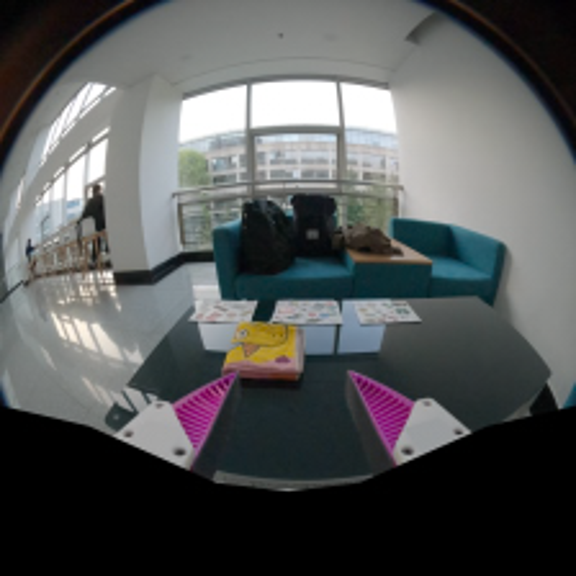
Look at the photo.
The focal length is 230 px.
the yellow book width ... 16 centimetres
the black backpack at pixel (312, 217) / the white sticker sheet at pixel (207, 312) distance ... 100 centimetres
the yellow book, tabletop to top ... 3 centimetres
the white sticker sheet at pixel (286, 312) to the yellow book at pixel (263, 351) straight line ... 23 centimetres
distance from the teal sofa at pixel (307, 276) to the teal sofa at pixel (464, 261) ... 125 centimetres
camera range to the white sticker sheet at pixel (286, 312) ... 71 centimetres
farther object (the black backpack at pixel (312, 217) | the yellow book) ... the black backpack
